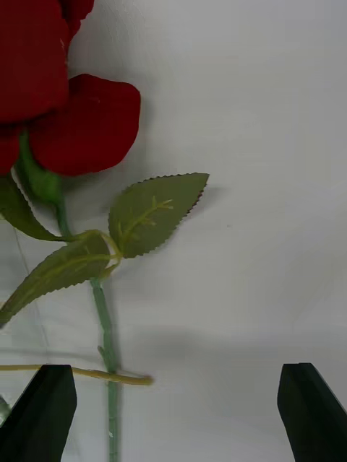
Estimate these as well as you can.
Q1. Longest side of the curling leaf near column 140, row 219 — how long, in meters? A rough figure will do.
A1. 0.05

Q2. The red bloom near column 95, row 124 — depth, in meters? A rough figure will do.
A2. 0.11

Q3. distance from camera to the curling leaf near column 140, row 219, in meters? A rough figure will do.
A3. 0.13

